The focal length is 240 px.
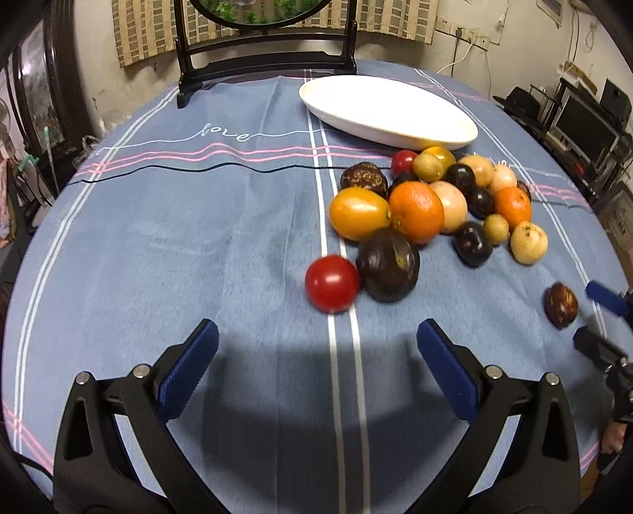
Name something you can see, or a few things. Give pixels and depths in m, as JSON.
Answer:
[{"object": "dark purple fruit", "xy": [388, 266], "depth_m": 0.134}]

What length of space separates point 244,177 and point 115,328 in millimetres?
170

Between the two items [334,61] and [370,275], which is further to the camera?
[334,61]

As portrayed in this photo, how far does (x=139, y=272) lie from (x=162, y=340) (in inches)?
2.39

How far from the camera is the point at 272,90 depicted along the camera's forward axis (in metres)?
0.35

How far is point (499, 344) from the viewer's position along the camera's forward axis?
12.1 centimetres

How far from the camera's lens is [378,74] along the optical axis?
44.2 cm

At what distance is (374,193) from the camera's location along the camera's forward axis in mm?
160

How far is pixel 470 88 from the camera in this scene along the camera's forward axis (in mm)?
478

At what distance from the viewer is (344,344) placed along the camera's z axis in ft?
0.42

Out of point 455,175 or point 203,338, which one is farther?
point 455,175

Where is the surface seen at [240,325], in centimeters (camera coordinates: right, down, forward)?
(-4.5, 4.4, 13.3)

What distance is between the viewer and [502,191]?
183 millimetres

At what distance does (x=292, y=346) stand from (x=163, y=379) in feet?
0.25

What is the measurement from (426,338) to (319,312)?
0.06m

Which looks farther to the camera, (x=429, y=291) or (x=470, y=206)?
(x=470, y=206)

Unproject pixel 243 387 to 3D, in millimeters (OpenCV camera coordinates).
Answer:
(-39, 74, 112)

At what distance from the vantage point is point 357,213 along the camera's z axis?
6.05 inches
